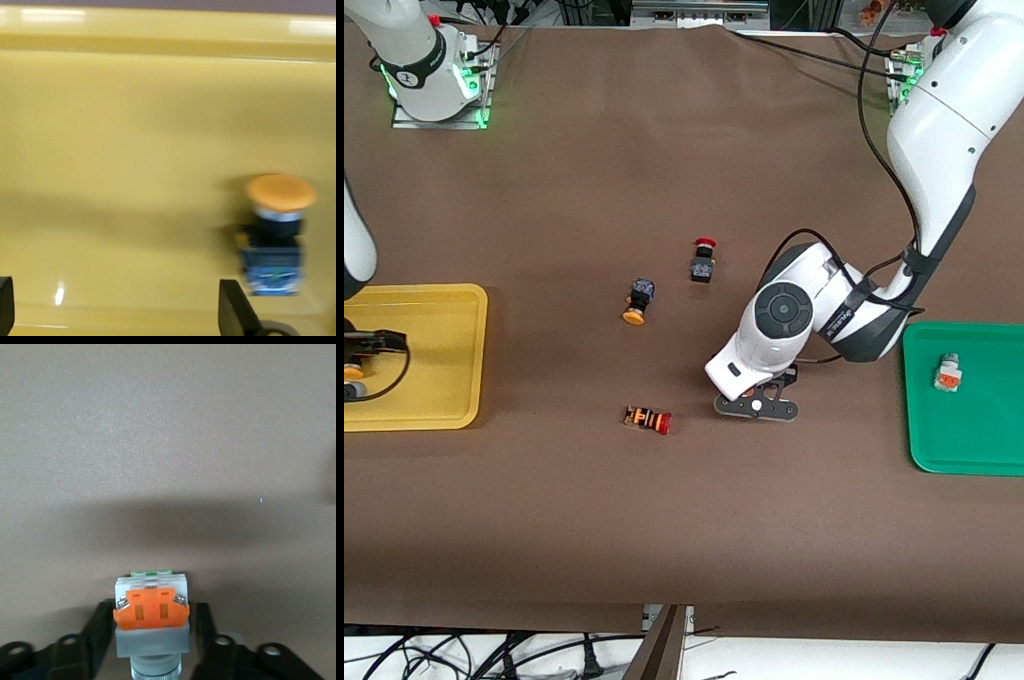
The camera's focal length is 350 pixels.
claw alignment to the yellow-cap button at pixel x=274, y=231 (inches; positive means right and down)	4, 0
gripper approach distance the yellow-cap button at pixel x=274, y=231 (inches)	2
